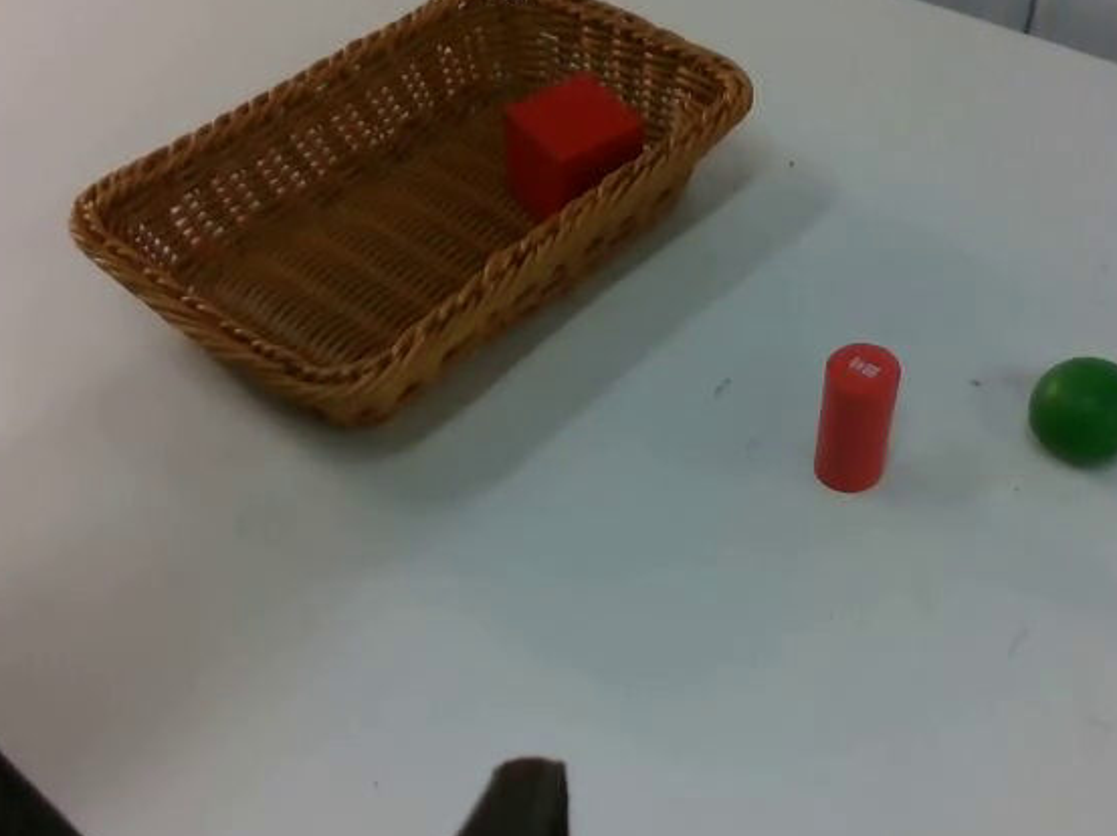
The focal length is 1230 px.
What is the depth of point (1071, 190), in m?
0.640
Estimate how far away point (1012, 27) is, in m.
0.773
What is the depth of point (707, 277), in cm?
60.6
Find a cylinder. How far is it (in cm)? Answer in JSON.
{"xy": [857, 416], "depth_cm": 47.5}
